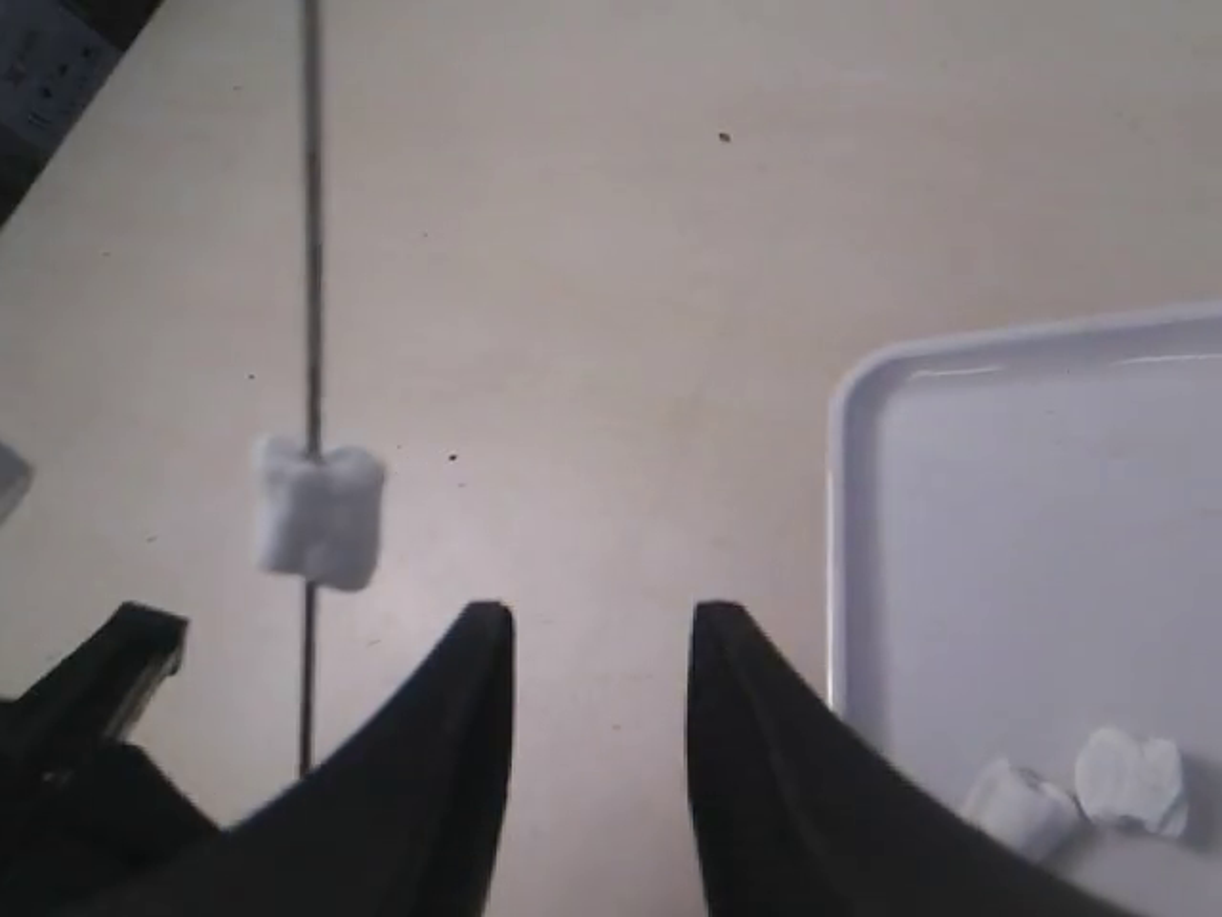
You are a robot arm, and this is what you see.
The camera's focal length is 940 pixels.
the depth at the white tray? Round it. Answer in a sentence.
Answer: The distance between the lens and the white tray is 0.32m.
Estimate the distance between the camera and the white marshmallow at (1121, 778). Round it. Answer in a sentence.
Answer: From where the picture was taken, the white marshmallow at (1121, 778) is about 0.28m away.
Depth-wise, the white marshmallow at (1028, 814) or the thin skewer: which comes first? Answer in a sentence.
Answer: The white marshmallow at (1028, 814) and the thin skewer differ in depth, and the closer of them is the white marshmallow.
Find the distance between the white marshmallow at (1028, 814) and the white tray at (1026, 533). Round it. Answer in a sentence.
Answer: The straight-line distance between the white marshmallow at (1028, 814) and the white tray at (1026, 533) is 0.09m.
